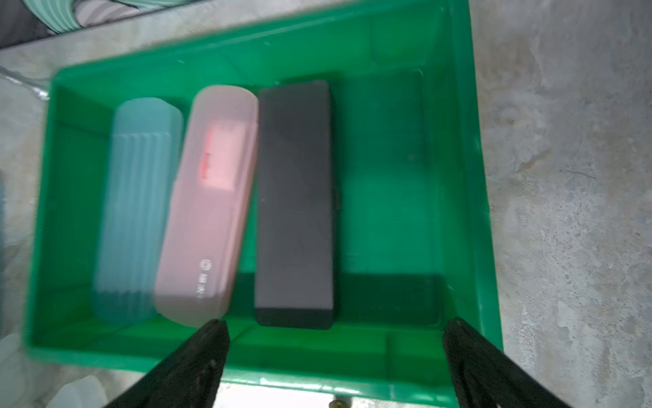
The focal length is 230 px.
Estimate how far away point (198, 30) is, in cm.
26.6
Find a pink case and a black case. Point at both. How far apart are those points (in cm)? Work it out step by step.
Pink case: at (208, 211), depth ≈ 22.2 cm
Black case: at (294, 205), depth ≈ 19.3 cm
Offset across the image ≈ 8.9 cm
Depth offset = 22.2 - 19.3 = 2.9 cm
Distance = √(offset across the image² + depth offset²) = √(8.9² + 2.9²) = 9.4 cm
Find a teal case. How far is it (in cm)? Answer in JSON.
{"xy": [138, 211], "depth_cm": 24.2}
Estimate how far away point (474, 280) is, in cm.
13.0
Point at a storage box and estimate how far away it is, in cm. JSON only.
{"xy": [473, 177], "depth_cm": 13.1}
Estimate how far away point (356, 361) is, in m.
0.16
